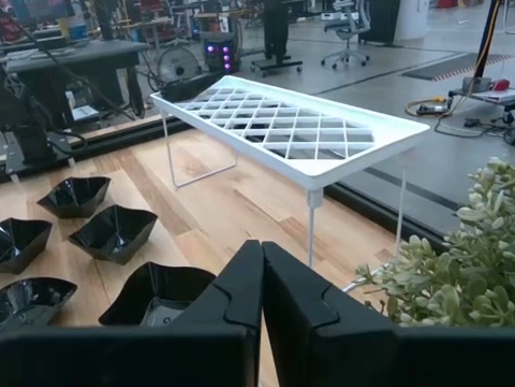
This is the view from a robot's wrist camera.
Q: Would lining up on the plant at (485, 247) mean heading right?
A: Yes.
Q: Tell me the distance between the camera and the white lattice rack at (302, 123). Measure in millimetres. A rough figure will do.
A: 363 mm.
Q: How far is the plant at (485, 247) from me, looking through this camera, in millimetres? A rough figure will do.
A: 137 mm.
Q: Does the white lattice rack at (302, 123) appear on the left or right relative to the tool tip?
A: Right.
